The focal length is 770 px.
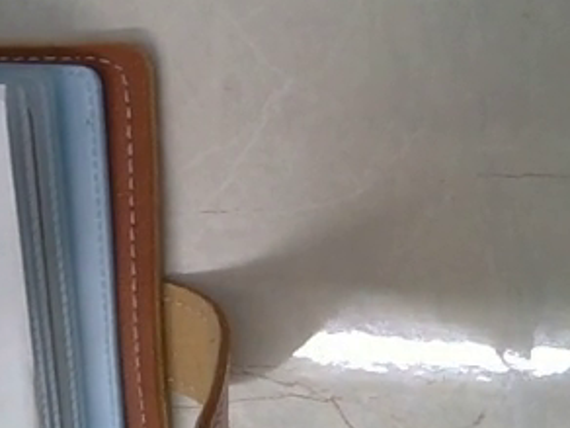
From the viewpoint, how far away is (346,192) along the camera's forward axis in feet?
0.400

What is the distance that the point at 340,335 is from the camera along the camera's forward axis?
12.9cm

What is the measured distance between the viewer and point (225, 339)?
133 millimetres

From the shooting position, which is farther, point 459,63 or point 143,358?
point 143,358

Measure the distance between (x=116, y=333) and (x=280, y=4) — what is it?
6.1cm

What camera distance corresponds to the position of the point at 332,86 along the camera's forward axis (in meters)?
0.118

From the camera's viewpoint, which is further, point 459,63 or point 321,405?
point 321,405

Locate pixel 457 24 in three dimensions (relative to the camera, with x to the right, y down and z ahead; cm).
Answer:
(2.4, -2.6, 11.1)

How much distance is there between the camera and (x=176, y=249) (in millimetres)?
133

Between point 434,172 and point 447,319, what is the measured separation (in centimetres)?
2.4

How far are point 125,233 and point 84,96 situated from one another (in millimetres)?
24

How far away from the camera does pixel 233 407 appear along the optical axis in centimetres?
13.9

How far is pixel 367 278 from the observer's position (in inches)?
4.92

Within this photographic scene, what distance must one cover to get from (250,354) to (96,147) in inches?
1.76

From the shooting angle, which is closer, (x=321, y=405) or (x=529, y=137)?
(x=529, y=137)

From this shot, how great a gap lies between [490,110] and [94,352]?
0.075 meters

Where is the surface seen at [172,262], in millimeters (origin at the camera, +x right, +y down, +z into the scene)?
(-20, 9, 134)

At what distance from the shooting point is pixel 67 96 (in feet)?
0.393

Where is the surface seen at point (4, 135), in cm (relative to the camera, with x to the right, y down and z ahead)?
(-4.2, -1.2, 11.1)

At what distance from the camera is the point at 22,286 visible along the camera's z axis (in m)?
0.118

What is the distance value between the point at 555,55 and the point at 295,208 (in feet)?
0.142
